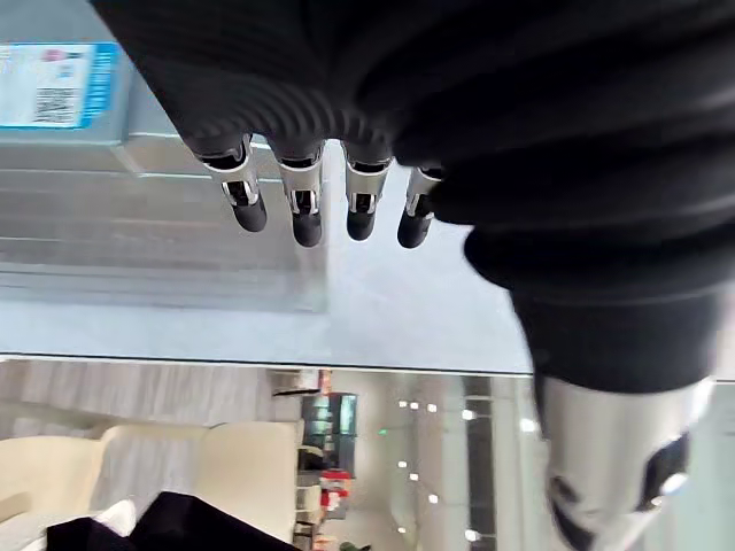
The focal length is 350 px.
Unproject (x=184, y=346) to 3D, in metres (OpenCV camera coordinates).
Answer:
(-0.397, 0.121, 0.719)

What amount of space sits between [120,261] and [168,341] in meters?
0.356

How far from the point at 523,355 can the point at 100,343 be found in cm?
90.0

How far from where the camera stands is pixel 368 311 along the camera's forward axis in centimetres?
78.0

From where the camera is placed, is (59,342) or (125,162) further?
(59,342)

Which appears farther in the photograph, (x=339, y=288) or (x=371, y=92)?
(x=339, y=288)

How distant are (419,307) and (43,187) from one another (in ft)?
2.165

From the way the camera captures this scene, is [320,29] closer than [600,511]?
Yes

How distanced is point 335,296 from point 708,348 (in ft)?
2.393

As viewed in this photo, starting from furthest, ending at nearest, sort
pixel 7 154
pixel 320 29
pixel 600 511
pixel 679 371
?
pixel 7 154, pixel 600 511, pixel 679 371, pixel 320 29

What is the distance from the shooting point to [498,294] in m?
0.828

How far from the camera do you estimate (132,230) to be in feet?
1.039

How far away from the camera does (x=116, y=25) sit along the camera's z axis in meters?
0.058

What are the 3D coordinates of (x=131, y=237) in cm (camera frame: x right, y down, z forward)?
(-23.5, -4.8, 33.4)

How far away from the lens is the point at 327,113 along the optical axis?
7.3 centimetres

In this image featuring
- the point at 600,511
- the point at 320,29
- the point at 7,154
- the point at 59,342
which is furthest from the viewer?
the point at 59,342

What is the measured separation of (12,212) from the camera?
273 mm

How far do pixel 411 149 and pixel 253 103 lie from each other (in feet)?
0.119

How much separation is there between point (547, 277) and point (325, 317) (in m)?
0.715

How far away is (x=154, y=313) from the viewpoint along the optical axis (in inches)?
28.60

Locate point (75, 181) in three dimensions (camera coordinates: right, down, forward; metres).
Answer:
(-0.200, -0.070, 0.229)

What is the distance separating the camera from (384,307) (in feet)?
2.581

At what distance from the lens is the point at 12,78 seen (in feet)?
0.740
